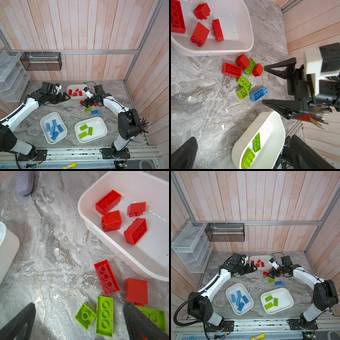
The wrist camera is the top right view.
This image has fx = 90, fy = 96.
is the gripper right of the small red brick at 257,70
nope

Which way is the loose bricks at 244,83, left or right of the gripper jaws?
right

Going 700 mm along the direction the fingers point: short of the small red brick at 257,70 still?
nope

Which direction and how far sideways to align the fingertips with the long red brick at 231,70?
left 34 mm

